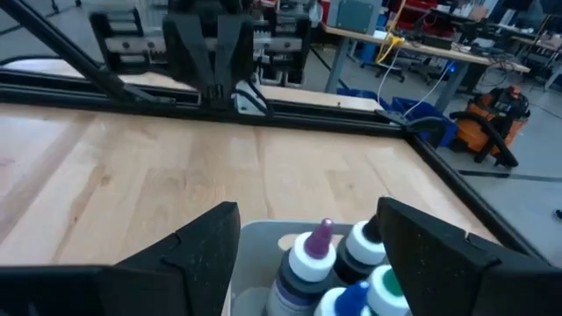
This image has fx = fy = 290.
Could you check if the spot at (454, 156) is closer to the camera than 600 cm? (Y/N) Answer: Y
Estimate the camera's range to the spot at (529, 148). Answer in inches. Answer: about 112.4 in
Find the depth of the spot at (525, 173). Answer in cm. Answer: about 238.9 cm
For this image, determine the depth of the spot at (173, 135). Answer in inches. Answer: about 16.2 in
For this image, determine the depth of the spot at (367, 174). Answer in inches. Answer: about 17.0 in
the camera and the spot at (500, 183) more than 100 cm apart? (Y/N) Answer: Y
